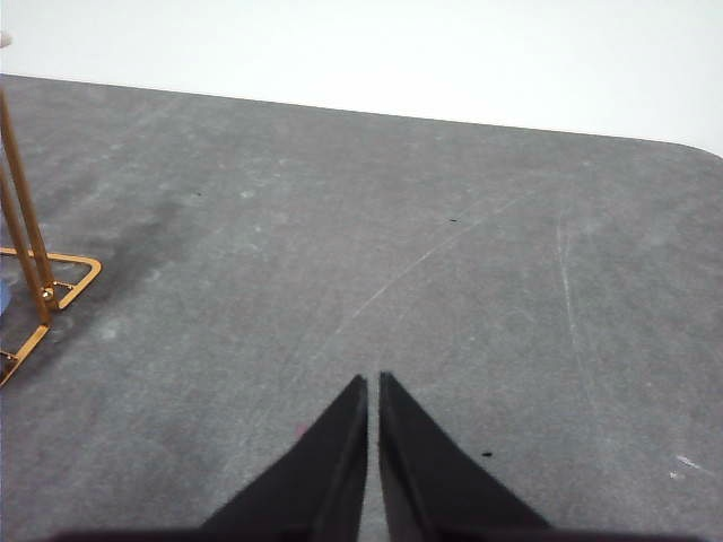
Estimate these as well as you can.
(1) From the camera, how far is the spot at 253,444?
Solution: about 241 millimeters
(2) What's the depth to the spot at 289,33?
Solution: about 632 millimeters
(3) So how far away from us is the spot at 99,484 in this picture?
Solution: about 217 millimeters
